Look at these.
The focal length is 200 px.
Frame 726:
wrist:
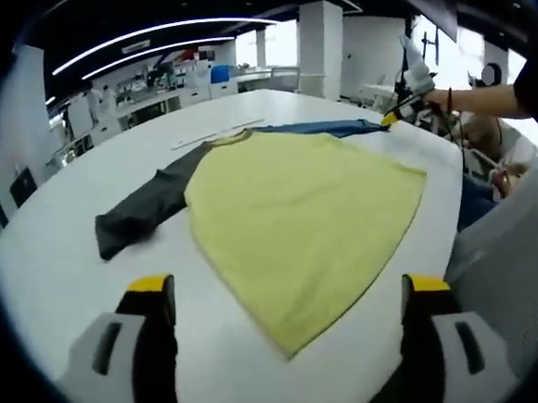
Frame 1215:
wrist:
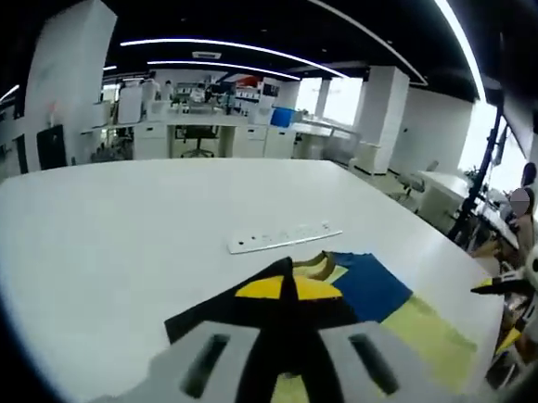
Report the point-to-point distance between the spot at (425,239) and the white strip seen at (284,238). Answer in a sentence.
A straight line from the spot at (425,239) to the white strip seen at (284,238) would be 49.3 centimeters long.

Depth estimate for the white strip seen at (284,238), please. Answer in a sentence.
Along the camera's viewing axis, the white strip seen at (284,238) is 44.4 centimeters out.

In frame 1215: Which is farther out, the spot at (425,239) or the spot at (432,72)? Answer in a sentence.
Of the spot at (425,239) and the spot at (432,72), the more remote from the camera is the spot at (432,72).

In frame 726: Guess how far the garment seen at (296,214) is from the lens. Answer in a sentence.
From the lens, the garment seen at (296,214) is about 24.7 centimeters away.

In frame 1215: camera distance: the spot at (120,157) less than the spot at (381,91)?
Yes

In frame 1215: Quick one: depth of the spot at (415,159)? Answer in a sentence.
In camera coordinates, the spot at (415,159) has a depth of 372.2 centimeters.

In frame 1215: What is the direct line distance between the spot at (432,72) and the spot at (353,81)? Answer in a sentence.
The Euclidean distance from the spot at (432,72) to the spot at (353,81) measures 256.4 centimeters.

